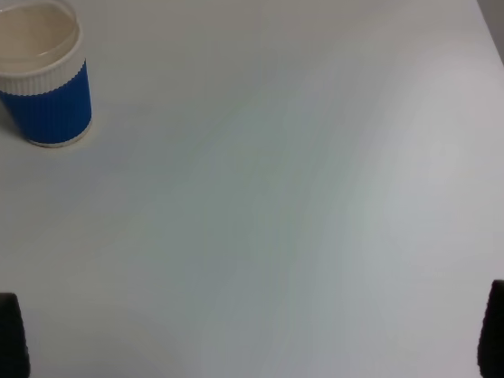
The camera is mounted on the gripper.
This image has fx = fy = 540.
(1) Using the camera on my hand, how far up or down is the ridged blue-banded cup from where I point?
Solution: up by 14mm
(2) how far is the ridged blue-banded cup off the gripper centerline, left or right?
a. left by 138mm b. right by 138mm
Solution: a
(3) how far do the fingers have to go forward to get to the ridged blue-banded cup
a. 150mm b. 271mm
Solution: b
